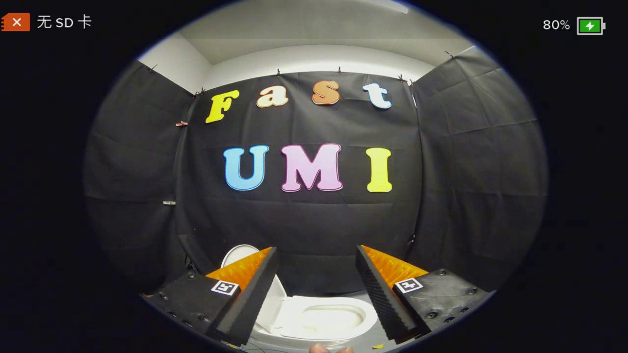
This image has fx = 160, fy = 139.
What's the camera's distance to the point at [349, 220]?
About 92.2 centimetres.
distance the point at [222, 190] and the point at [394, 180]
Just about 117.0 centimetres.
In this photo, does the point at [222, 190] lie less than 40 centimetres from the point the shot was taken from? True or false?
False
Depth reading at the point at [319, 67]?
It's roughly 103.0 centimetres from the lens.
What depth does the camera see the point at [394, 180] at?
Its depth is about 91.0 centimetres.
Can you estimate how far the point at [296, 176] is from the point at [390, 219]?
It's about 67.5 centimetres.
If I'm looking through this camera, how far away is the point at [267, 108]?
101.9 centimetres, roughly.
